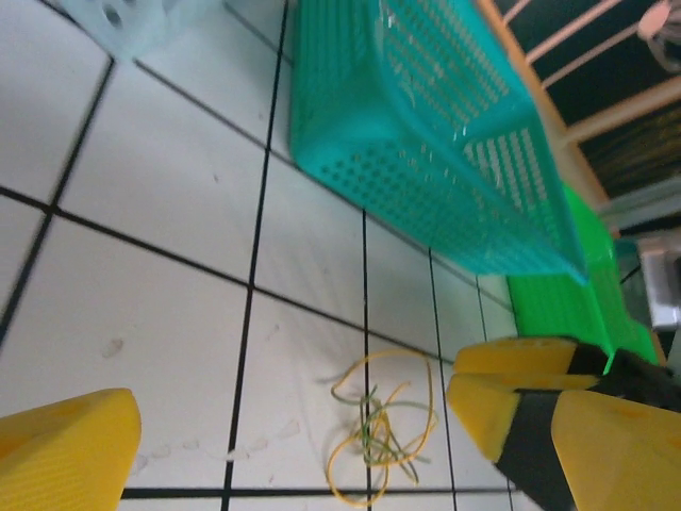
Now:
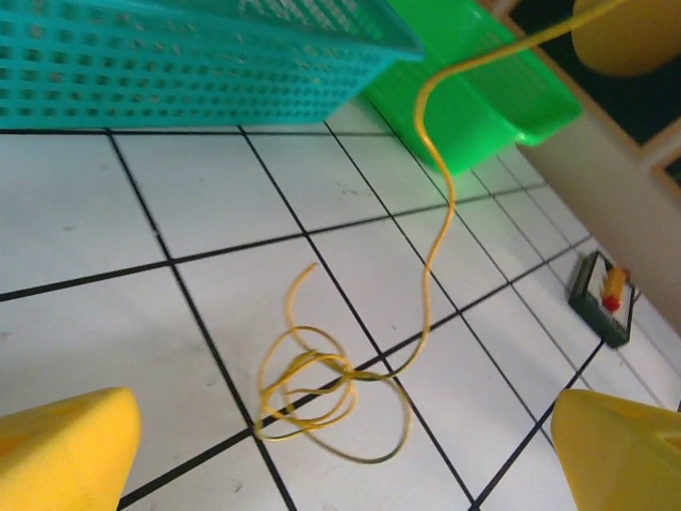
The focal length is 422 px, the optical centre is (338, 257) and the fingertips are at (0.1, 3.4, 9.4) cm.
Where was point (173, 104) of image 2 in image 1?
[406, 214]
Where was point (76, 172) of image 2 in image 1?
[339, 230]
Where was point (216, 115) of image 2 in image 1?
[423, 234]
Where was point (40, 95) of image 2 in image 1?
[356, 175]
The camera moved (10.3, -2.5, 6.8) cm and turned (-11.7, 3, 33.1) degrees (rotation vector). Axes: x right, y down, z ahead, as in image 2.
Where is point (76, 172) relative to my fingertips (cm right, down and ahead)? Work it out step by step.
In image 1: (339, 230)
Lens distortion: small
Corrected for the turn = (339, 230) rotated by (11.7, -3, -33.1) degrees = (277, 156)
Disparity in x = 277 - 76 = 201 px
Pixels from centre = 277 - 338 = -61 px
Depth = (focal length * move right - pixels from centre * move ahead) / disparity = (422 * 10.3 - (-61) * 6.8) / 201 = (4346.6 - (-414.8)) / 201 = 4761.4 / 201 = 23.7 cm
Right of the camera ~ -14.9 cm
Down from the camera ~ -4.8 cm
Offset = (right, down, depth) - fingertips = (-14.9, -4.8, 23.7) - (0.1, 3.4, 9.4) = (-15.0, -8.2, 14.3) cm
Between the fingers? no
